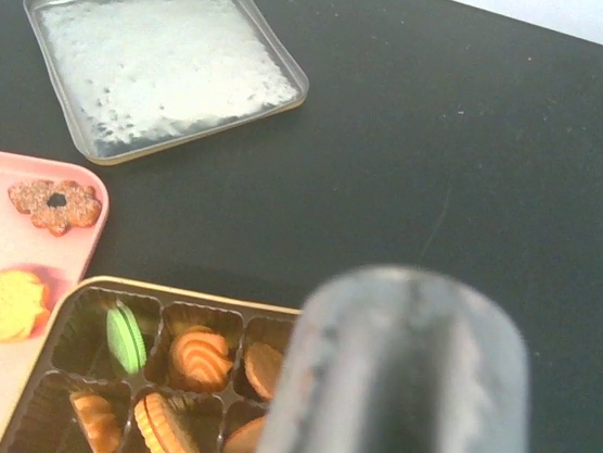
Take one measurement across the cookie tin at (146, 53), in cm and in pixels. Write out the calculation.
Real span ~ 18.9 cm
Edge pixels: (52, 84), (264, 17)
Apparent span = sqrt((264 - 52)**2 + (84 - 17)**2) = 222 px
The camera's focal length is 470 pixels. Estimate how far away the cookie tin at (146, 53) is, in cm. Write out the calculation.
Depth = focal length * real span / apparent span = 470 * 18.9 / 222 = 40.0 cm
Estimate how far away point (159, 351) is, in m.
0.237
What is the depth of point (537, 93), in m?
0.484
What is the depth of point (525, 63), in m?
0.507
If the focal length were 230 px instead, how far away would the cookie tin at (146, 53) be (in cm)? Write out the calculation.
Depth = focal length * real span / apparent span = 230 * 18.9 / 222 = 19.6 cm
